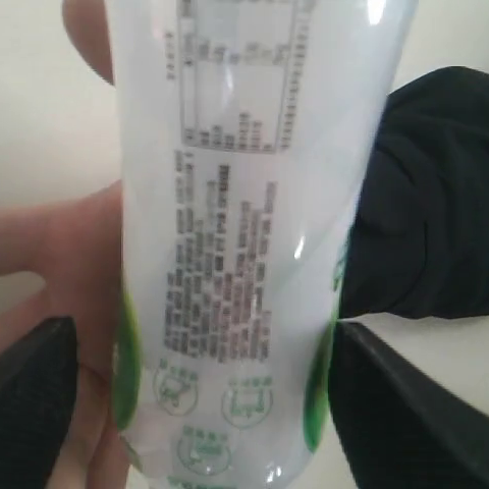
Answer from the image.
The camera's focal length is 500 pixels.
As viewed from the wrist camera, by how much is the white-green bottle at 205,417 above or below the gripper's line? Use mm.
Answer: down by 1mm
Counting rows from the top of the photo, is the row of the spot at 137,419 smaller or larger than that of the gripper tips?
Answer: larger
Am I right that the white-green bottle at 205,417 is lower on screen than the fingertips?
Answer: yes
